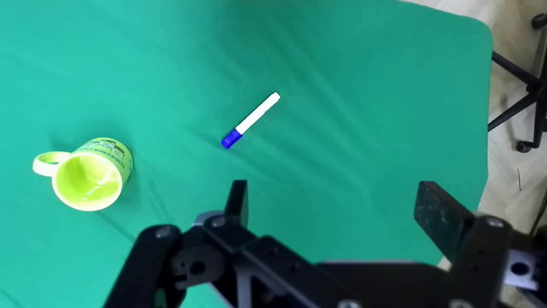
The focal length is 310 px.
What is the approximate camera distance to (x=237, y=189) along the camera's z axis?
0.472 ft

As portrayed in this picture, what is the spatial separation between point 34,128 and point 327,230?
21.90 inches

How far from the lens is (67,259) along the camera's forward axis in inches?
21.74

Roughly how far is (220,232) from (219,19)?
466 millimetres

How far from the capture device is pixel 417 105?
2.082ft

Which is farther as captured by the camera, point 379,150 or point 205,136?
point 379,150

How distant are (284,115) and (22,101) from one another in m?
0.410

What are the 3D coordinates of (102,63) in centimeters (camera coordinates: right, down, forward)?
(-26.3, -14.2, 48.0)

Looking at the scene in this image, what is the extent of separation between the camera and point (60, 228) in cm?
53.5

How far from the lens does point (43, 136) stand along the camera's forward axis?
0.490m

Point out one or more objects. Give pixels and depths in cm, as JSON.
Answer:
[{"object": "glossy mug", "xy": [92, 182], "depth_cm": 51.0}, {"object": "smooth plastic marker", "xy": [251, 119], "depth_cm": 55.0}, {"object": "green cloth", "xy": [363, 128], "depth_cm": 61.9}]

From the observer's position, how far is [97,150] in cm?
44.3

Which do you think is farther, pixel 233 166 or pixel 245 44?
pixel 233 166

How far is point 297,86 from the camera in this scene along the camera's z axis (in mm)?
562

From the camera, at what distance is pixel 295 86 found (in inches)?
22.13

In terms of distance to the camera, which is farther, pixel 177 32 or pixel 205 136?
pixel 205 136

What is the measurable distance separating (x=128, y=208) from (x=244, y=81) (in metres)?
0.303

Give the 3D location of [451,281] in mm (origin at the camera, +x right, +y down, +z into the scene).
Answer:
(44, 31, 78)
